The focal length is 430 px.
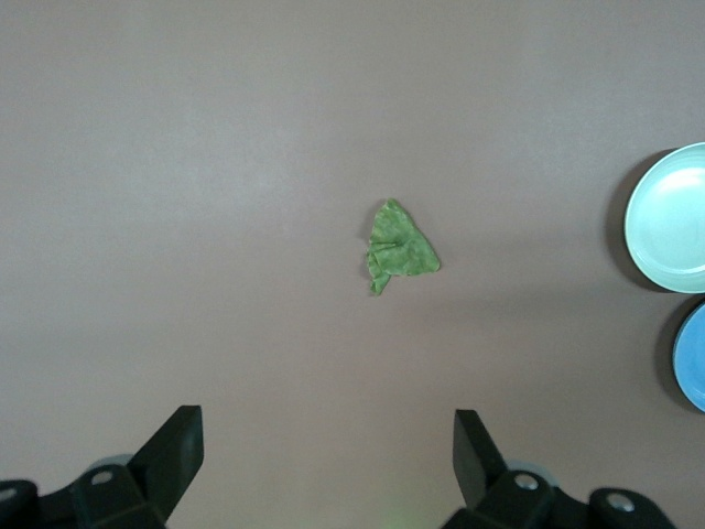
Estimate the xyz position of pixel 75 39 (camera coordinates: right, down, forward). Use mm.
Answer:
(-372, -305, 562)

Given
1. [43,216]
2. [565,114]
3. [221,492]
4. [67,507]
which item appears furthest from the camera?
[221,492]

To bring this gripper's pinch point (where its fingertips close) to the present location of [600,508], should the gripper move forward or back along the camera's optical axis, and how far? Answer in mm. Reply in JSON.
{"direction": "back", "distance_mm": 68}

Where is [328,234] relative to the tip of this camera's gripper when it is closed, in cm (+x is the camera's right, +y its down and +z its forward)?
(-2.8, -11.1, 43.2)

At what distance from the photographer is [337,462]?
64.9cm

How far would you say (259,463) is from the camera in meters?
0.653

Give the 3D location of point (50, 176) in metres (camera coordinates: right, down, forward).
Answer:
(-0.428, -0.129, 0.591)

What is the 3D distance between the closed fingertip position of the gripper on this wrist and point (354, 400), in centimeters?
48.7

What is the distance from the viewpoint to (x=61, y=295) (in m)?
0.618

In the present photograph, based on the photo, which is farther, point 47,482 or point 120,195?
point 47,482

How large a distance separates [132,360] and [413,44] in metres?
0.597

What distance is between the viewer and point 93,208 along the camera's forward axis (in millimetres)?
597

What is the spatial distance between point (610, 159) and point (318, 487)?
63.6cm

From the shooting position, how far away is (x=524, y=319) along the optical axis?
1.992ft

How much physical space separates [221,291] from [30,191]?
11.88 inches

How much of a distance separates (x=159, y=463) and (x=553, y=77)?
620 millimetres

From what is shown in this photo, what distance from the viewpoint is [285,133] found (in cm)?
57.6

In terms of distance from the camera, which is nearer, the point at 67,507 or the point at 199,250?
the point at 67,507

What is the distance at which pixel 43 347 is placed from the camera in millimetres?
631

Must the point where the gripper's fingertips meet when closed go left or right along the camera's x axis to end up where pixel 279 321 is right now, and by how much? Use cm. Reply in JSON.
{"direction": "left", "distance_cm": 10.0}

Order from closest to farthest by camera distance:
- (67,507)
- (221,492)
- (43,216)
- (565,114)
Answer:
(67,507) < (565,114) < (43,216) < (221,492)

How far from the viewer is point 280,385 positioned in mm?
632

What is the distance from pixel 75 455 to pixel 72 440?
2.6cm

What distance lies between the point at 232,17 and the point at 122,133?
216mm

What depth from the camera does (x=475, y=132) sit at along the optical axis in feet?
1.869

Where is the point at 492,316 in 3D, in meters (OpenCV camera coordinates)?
(0.195, 0.068, 0.608)

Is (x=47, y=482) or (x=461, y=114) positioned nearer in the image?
(x=461, y=114)
